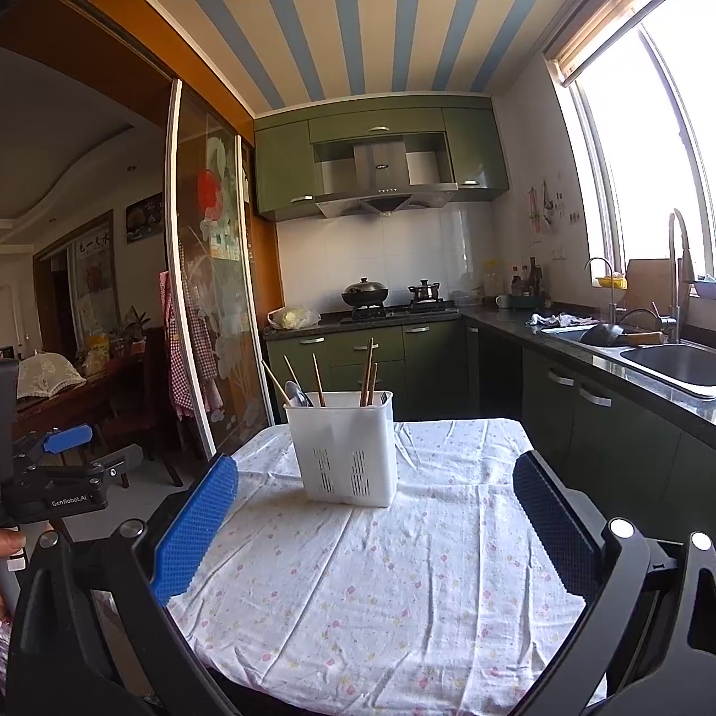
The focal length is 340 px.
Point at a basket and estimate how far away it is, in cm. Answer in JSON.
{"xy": [345, 443], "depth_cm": 43.7}
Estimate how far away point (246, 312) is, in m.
1.934
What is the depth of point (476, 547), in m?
0.345
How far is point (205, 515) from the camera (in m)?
0.091
